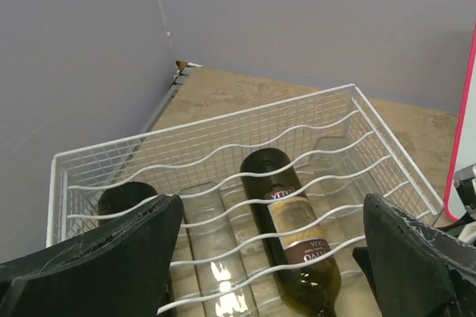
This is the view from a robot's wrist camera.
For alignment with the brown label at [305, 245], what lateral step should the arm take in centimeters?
right by 2.5 centimeters

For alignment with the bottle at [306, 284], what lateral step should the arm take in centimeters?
right by 2.6 centimeters

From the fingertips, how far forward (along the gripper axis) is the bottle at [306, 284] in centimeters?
roughly 6.1 centimeters

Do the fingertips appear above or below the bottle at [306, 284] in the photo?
above

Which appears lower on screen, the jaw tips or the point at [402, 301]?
the point at [402, 301]

